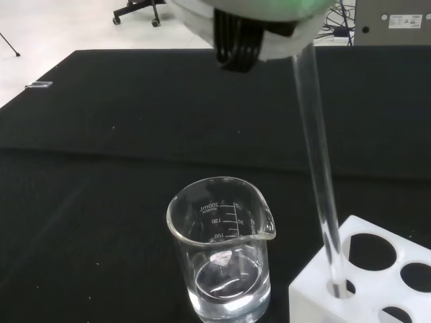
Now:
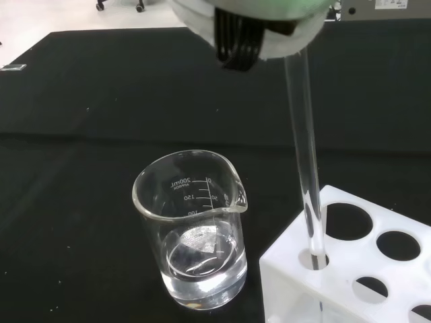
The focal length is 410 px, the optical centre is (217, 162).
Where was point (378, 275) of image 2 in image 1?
[402, 305]
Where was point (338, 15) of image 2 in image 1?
[351, 32]
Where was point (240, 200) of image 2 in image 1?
[268, 226]
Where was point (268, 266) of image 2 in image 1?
[296, 292]
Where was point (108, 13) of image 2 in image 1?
[125, 27]
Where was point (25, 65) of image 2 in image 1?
[51, 83]
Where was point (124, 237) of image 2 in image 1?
[150, 256]
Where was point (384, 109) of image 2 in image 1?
[402, 136]
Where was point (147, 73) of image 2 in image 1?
[170, 93]
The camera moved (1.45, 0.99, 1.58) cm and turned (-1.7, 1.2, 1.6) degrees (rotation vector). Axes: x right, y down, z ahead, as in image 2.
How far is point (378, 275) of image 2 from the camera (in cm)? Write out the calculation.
Match in image 1: (402, 305)
Lens distortion: small
Without the rotation = (402, 305) rotated by (1.7, -1.2, -1.6) degrees = (394, 285)
Shift in x = 394 - 378 = 16 px
Pixels from centre = 394 - 217 = 177 px
Depth = (focal length × move right - pixels from centre × move ahead) / shift = (410 × 1.45 - 177 × 1.58) / 16 = (594.5 - 279.66) / 16 = 314.84 / 16 = 19.7 cm
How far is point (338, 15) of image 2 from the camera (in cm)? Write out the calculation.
Match in image 1: (351, 32)
Lens distortion: small
Without the rotation = (351, 32) rotated by (1.7, -1.2, -1.6) degrees = (339, 16)
Shift in x = 339 - 338 = 1 px, too small to triangulate
Depth by eye ≈ 237.6 cm
